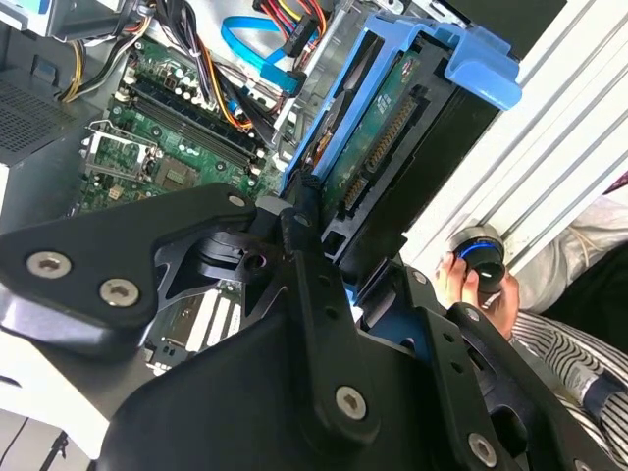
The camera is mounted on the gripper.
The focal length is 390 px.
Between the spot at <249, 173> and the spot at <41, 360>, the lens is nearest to the spot at <41, 360>.
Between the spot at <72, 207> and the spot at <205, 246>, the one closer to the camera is the spot at <205, 246>.
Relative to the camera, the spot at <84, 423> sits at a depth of 6.0 cm.
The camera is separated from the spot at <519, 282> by 76.8 cm.
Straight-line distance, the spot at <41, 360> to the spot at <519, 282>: 84.4 cm.
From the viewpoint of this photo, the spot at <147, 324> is 6.6 cm away.
